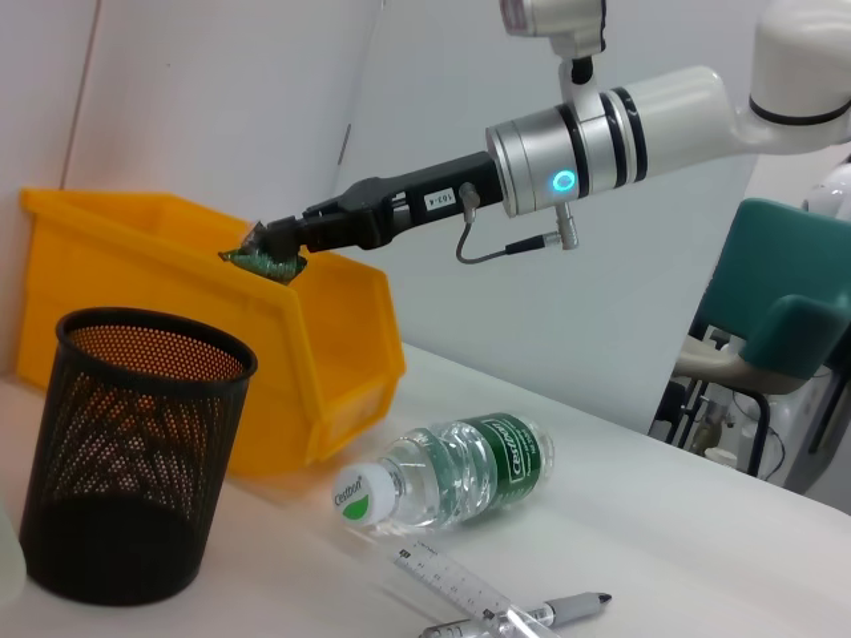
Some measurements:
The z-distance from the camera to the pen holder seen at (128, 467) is 328 mm.
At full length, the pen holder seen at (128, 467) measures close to 130 mm.
